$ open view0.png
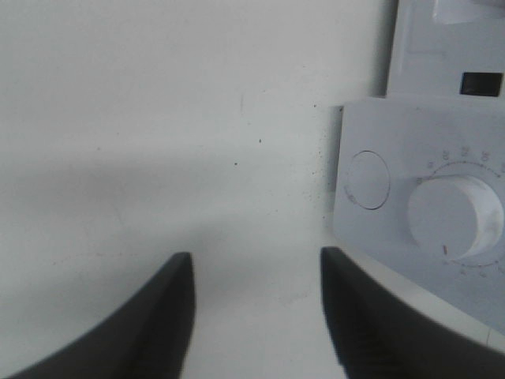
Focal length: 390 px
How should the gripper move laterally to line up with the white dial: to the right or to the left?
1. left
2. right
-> 2
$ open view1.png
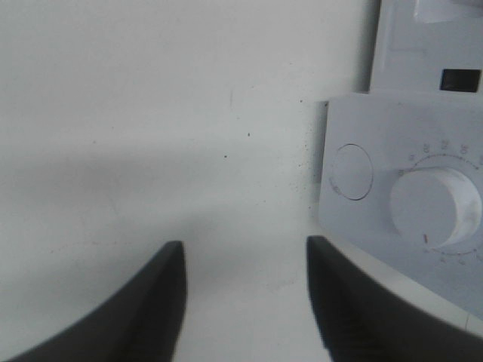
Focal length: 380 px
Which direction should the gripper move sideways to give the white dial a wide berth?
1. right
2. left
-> 2
